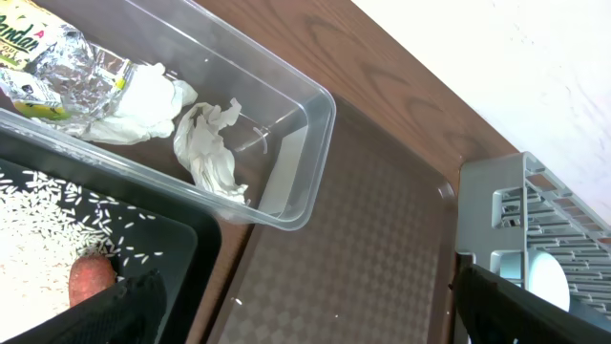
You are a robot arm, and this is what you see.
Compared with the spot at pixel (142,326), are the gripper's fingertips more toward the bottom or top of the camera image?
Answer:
Top.
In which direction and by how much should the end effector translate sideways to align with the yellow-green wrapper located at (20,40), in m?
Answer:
Left 0.217 meters.
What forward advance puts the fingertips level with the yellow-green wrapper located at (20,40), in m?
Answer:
0.182 meters.
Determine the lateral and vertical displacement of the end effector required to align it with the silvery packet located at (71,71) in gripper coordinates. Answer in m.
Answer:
Left 0.178 meters / up 0.039 meters.
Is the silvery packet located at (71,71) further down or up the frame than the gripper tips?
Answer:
Up.
